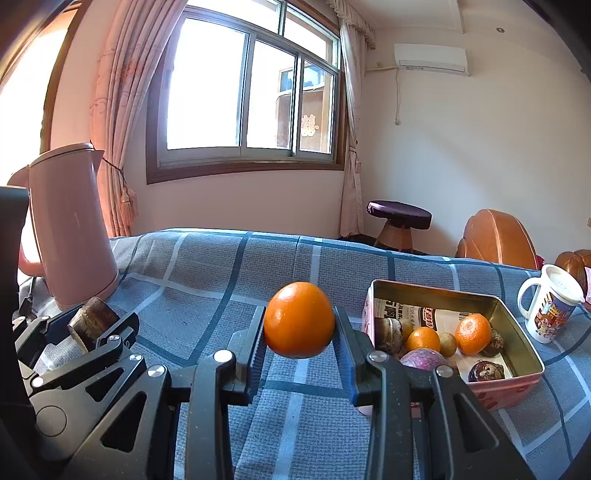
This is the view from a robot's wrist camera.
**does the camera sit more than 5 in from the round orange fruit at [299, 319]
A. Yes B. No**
B

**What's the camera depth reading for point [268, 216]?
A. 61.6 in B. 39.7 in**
A

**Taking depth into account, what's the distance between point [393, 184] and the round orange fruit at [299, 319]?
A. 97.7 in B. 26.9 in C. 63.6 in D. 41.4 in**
A

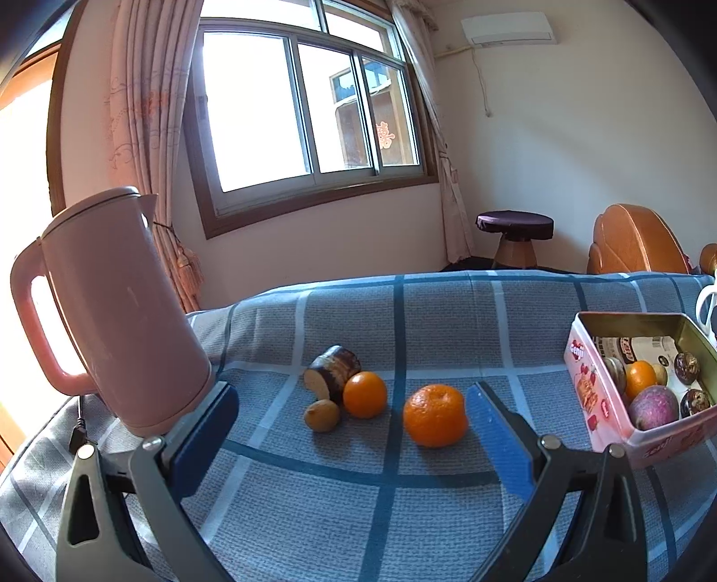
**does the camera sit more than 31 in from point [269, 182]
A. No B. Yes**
B

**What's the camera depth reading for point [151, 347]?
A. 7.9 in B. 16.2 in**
A

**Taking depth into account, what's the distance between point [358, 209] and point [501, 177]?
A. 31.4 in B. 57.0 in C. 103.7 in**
B

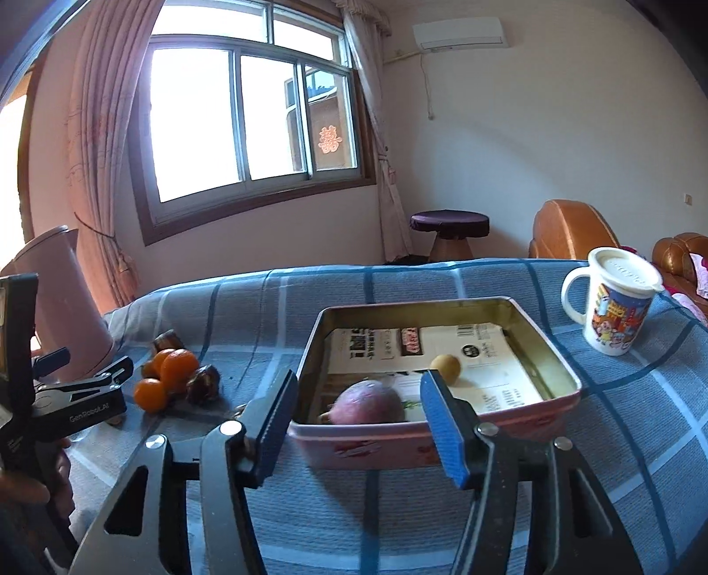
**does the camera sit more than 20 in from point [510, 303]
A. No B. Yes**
A

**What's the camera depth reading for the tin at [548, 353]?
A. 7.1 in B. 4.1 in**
A

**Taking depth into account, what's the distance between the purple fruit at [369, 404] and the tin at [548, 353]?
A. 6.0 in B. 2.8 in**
A

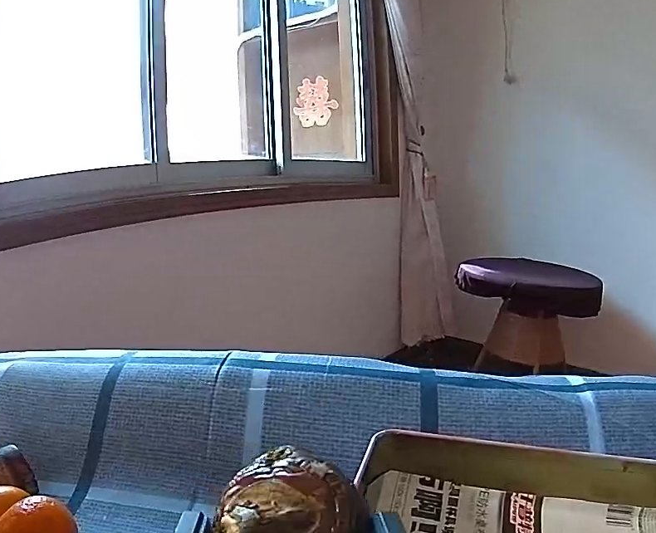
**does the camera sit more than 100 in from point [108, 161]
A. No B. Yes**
A

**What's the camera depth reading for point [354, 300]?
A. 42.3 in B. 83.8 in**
B

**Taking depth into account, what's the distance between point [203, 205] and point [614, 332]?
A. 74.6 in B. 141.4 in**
A

